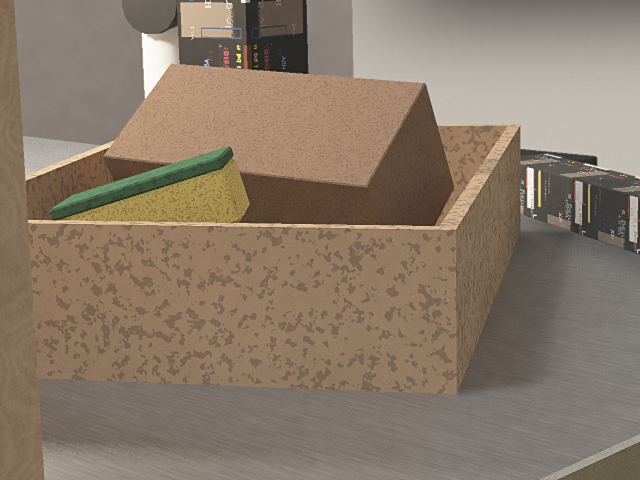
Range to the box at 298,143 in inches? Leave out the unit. 32.9
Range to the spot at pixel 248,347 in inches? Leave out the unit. 26.8
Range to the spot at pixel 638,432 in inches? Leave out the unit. 23.9
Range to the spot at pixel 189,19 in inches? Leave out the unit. 44.2
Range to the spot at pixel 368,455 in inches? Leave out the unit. 23.1
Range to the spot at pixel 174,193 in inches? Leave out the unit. 28.1
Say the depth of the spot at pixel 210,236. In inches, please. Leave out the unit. 26.5
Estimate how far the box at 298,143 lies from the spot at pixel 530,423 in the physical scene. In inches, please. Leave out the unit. 10.6
